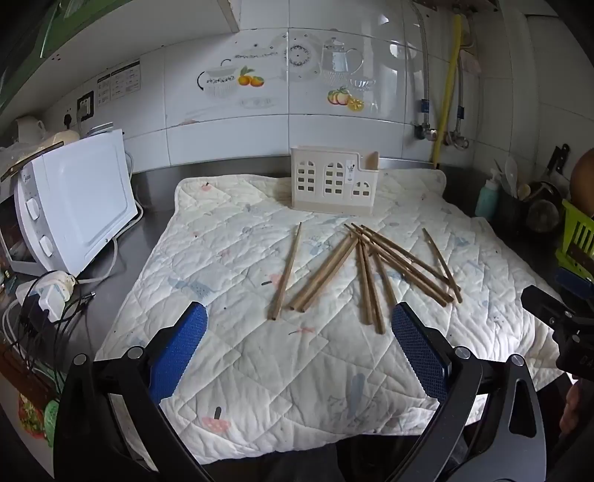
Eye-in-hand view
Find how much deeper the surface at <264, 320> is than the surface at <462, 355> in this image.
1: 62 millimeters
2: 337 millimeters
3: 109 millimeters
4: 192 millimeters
4: 192 millimeters

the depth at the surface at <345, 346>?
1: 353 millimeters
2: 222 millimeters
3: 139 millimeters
2: 222 millimeters

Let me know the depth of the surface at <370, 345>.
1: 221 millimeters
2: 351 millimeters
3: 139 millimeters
1: 221 millimeters

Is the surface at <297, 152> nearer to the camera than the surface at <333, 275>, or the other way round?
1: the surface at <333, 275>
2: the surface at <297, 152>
1: the surface at <333, 275>

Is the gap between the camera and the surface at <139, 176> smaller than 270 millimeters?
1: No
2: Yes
1: No

